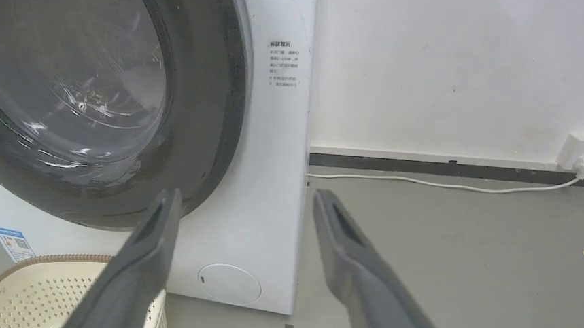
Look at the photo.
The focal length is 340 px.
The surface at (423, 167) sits 100.3 cm from the camera.
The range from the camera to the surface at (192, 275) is 55.9 cm.
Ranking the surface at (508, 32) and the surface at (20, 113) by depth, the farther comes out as the surface at (508, 32).
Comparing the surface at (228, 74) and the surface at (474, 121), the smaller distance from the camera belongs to the surface at (228, 74).
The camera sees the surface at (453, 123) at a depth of 93.4 cm.
